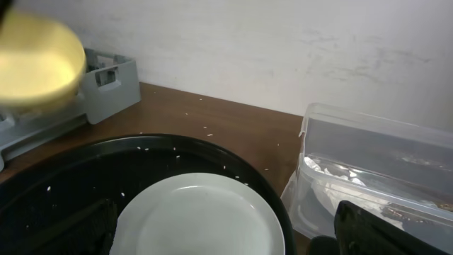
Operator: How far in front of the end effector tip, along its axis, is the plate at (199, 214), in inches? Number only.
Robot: 5.7
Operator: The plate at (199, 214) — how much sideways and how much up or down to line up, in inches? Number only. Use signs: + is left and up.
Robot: 1.3, -5.9
